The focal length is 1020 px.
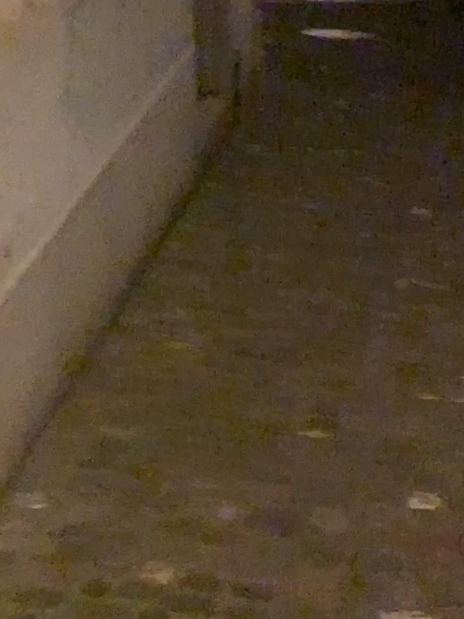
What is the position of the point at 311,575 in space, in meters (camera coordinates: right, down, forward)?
(0.16, 0.53, 2.03)

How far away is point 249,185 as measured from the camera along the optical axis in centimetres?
461

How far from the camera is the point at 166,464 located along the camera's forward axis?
2.40 meters

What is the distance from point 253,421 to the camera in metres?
2.60

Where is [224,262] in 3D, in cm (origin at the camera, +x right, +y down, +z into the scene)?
(-3, -17, 367)

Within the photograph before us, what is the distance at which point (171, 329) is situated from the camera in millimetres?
3101

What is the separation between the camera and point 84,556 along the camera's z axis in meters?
2.06

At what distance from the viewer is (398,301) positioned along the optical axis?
3.34 meters

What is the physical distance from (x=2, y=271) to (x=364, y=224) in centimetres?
217

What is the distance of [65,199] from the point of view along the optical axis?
2.64 meters

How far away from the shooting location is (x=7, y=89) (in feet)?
7.19

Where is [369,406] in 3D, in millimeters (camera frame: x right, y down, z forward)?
(357, 253, 2679)

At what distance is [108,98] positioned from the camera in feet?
10.0
